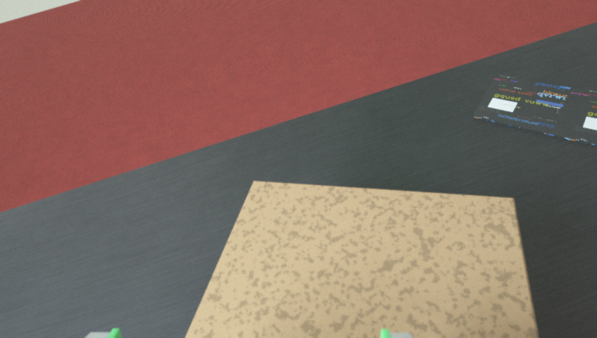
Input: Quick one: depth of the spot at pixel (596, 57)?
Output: Approx. 0.9 ft.
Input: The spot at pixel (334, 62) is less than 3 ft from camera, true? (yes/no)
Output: No.
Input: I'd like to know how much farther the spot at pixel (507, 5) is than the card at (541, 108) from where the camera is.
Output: Approx. 5.9 ft.
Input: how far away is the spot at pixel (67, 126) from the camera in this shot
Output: Approx. 6.6 ft.
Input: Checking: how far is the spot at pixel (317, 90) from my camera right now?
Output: Approx. 5.9 ft.
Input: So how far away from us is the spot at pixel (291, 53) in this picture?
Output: Approx. 7.0 ft.
